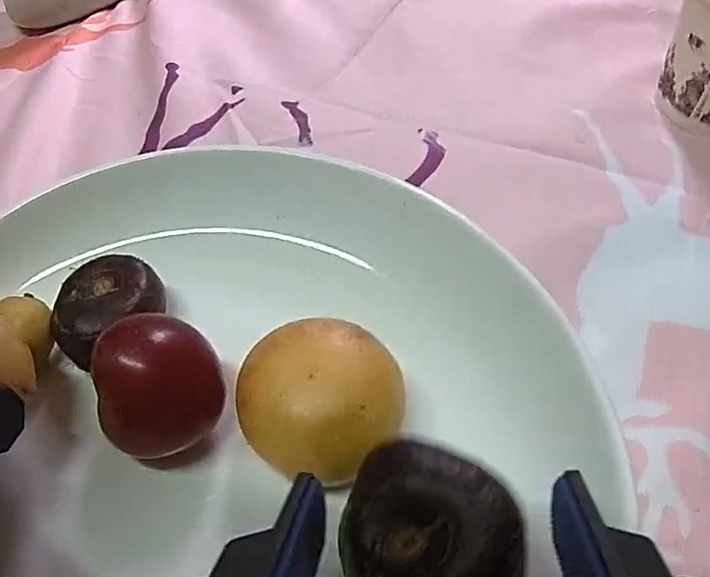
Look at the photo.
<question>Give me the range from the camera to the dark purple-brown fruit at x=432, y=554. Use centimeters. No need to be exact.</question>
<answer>The dark purple-brown fruit at x=432, y=554 sits about 11 cm away.</answer>
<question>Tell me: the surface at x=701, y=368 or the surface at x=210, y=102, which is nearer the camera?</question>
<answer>The closer one is the surface at x=701, y=368.</answer>
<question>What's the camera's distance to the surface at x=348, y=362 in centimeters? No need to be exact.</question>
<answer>The surface at x=348, y=362 sits about 14 cm away.</answer>
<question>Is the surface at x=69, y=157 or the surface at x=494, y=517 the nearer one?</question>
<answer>Pretty sure it's the surface at x=494, y=517.</answer>
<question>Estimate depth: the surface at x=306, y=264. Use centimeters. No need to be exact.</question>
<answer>Looks like 20 cm.</answer>
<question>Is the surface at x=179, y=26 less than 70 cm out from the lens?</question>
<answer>yes</answer>
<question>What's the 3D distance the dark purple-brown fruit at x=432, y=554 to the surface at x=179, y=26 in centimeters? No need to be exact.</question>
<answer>About 37 cm apart.</answer>
